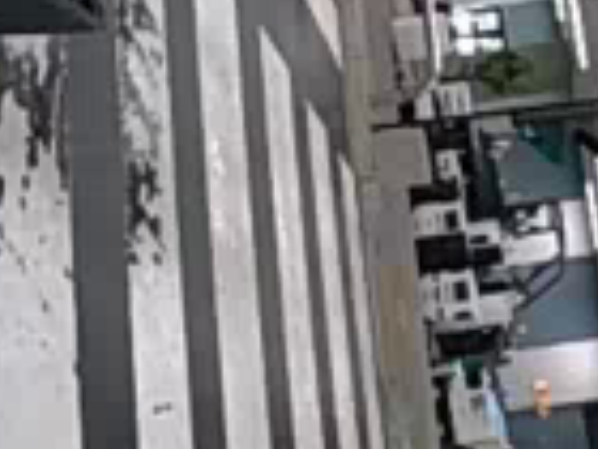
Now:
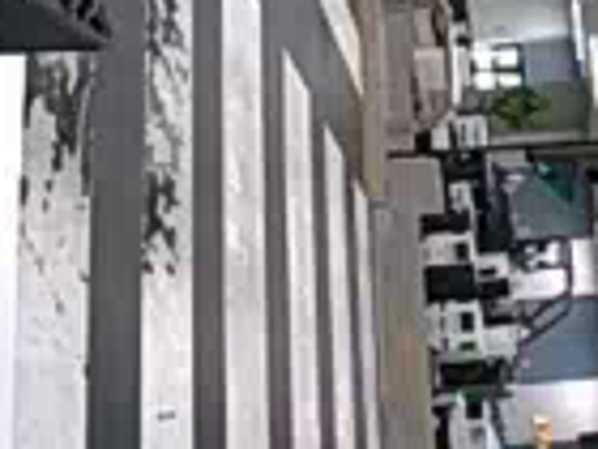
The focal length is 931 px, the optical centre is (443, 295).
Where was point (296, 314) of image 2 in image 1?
[289, 295]
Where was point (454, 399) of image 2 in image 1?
[453, 370]
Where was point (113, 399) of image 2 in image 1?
[105, 396]
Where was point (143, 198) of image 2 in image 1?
[124, 189]
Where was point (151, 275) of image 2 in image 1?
[138, 267]
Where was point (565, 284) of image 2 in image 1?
[558, 247]
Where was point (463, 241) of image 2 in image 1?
[453, 210]
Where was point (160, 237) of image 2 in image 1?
[144, 227]
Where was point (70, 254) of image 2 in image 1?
[52, 251]
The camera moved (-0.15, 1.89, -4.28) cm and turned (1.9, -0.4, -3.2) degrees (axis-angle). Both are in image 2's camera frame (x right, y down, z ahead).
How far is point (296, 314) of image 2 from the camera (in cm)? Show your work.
Match in image 1: (289, 295)
Lens distortion: small
Corrected for the turn = (289, 295) rotated by (-1.9, 0.4, 3.2) degrees = (295, 317)
Parallax in y = 317 - 314 = 3 px, too small to triangulate
Depth ≈ 449.9 cm
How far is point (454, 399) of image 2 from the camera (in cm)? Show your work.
Match in image 1: (453, 370)
Lens distortion: small
Corrected for the turn = (453, 370) rotated by (-1.9, 0.4, 3.2) degrees = (454, 402)
Parallax in y = 402 - 399 = 3 px, too small to triangulate
Depth ≈ 713.8 cm
